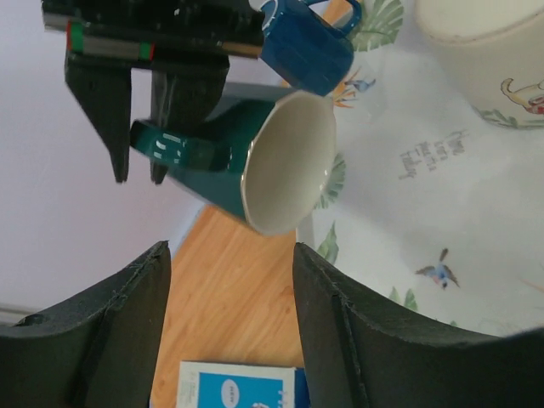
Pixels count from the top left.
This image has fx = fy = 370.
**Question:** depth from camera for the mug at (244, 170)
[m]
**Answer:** about 0.184 m

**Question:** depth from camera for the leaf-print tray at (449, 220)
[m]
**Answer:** about 0.294 m

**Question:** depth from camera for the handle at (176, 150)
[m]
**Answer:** about 0.178 m

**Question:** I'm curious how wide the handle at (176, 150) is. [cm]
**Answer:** about 1.6 cm

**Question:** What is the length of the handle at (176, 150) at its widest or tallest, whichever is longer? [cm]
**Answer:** about 5.1 cm

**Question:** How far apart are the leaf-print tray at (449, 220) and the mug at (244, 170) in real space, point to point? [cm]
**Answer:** about 20.2 cm

